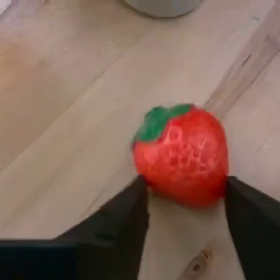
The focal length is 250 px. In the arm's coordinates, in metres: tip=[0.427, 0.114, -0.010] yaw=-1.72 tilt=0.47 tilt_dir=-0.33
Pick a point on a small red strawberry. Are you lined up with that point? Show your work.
Small red strawberry: at (182, 156)
Where the gripper would land: (187, 186)
Error right in the image ≈ -0.005 m
Error up in the image ≈ 0.011 m
Image right, in the arm's axes = (cos(yaw), sin(yaw)) = (cos(-1.72), sin(-1.72)) = (-0.149, -0.989)
Image up, in the arm's axes = (-sin(yaw), cos(yaw)) = (0.989, -0.149)
Move = error right · image right + error up · image up = -0.005 · (-0.149, -0.989) + 0.011 · (0.989, -0.149) = (0.012, 0.003) m
Target = tip + move = (0.427, 0.114) + (0.012, 0.003) = (0.439, 0.117) m
Length of the move = √(0.012² + 0.003²) = 0.012 m
Lined up (within 0.02 m)? 0.012 < 0.02, so yes
